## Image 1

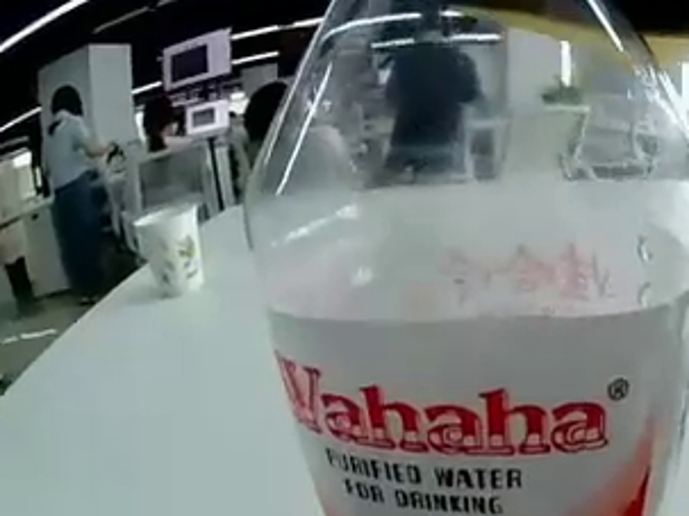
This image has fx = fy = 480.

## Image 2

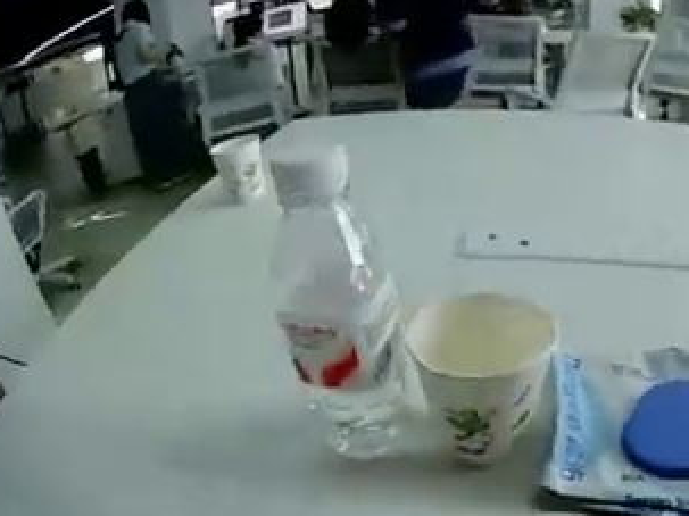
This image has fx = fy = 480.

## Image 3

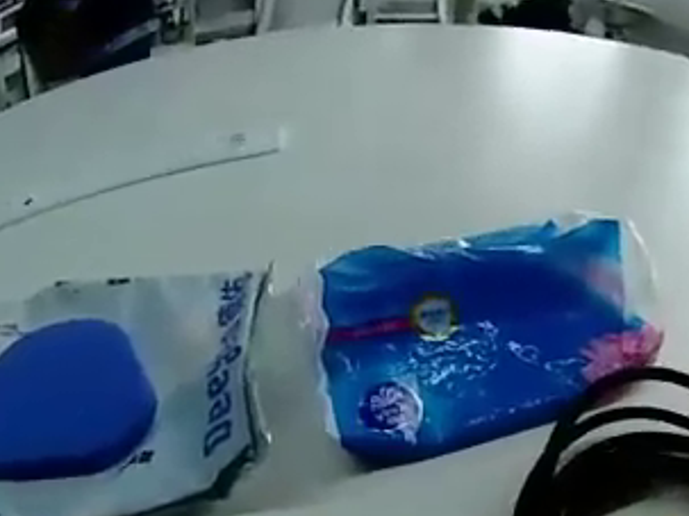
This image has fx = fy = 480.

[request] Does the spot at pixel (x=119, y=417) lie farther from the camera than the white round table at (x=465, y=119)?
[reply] no
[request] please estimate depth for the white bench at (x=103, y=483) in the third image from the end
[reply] around 22.5 cm
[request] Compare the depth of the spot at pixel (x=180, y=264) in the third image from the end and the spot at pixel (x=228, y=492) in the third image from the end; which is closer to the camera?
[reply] the spot at pixel (x=228, y=492) in the third image from the end
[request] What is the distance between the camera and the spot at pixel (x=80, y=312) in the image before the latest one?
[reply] around 51.7 cm
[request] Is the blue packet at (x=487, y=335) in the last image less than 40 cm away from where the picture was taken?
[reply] yes
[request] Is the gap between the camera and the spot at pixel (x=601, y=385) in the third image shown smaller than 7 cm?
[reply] no
